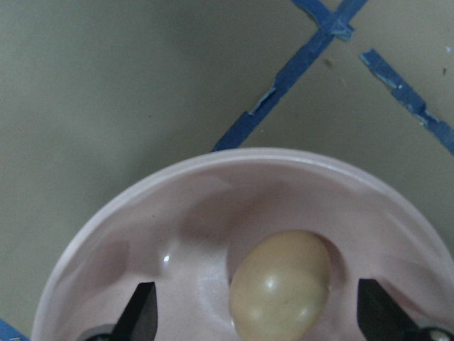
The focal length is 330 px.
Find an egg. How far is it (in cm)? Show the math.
Pixel: (280, 285)
Edges: (230, 285), (330, 285)
Span in the image = 330 - 230 = 100 px
Real span ~ 4.8 cm
Depth = focal length * real span / span in the image = 330 * 4.8 / 100 = 15.8 cm
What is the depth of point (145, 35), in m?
0.164
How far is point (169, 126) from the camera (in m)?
0.169
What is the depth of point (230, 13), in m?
0.165
